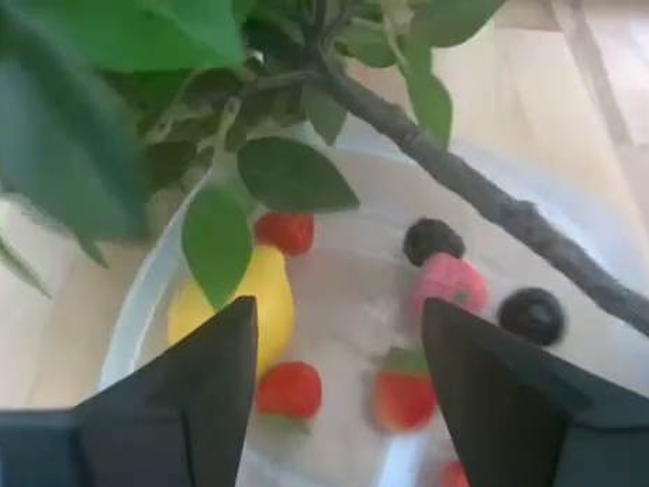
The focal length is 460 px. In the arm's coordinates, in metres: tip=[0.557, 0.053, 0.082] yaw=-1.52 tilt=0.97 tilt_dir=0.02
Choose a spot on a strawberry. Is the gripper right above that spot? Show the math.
Strawberry: pixel (283, 230)
Going straight down, the gripper lands at: (312, 415)
Error right in the image ≈ -0.012 m
Error up in the image ≈ 0.078 m
Image right, in the arm's axes = (cos(yaw), sin(yaw)) = (cos(-1.52), sin(-1.52)) = (0.051, -0.999)
Image up, in the arm's axes = (-sin(yaw), cos(yaw)) = (0.999, 0.051)
Move = error right · image right + error up · image up = -0.012 · (0.051, -0.999) + 0.078 · (0.999, 0.051) = (0.077, 0.016) m
New position = tip + move = (0.557, 0.053) + (0.077, 0.016) = (0.634, 0.069) m
Distance to move = √(0.077² + 0.016²) = 0.079 m
Lined up (within 0.02 m)? 0.079 ≥ 0.02, so no
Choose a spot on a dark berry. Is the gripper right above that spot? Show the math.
Dark berry: pixel (430, 238)
Going straight down, the gripper lands at: (312, 415)
Error right in the image ≈ 0.056 m
Error up in the image ≈ 0.080 m
Image right, in the arm's axes = (cos(yaw), sin(yaw)) = (cos(-1.52), sin(-1.52)) = (0.051, -0.999)
Image up, in the arm's axes = (-sin(yaw), cos(yaw)) = (0.999, 0.051)
Move = error right · image right + error up · image up = 0.056 · (0.051, -0.999) + 0.080 · (0.999, 0.051) = (0.083, -0.052) m
New position = tip + move = (0.557, 0.053) + (0.083, -0.052) = (0.640, 0.001) m
Distance to move = √(0.083² + (-0.052)²) = 0.098 m
Lined up (within 0.02 m)? 0.098 ≥ 0.02, so no
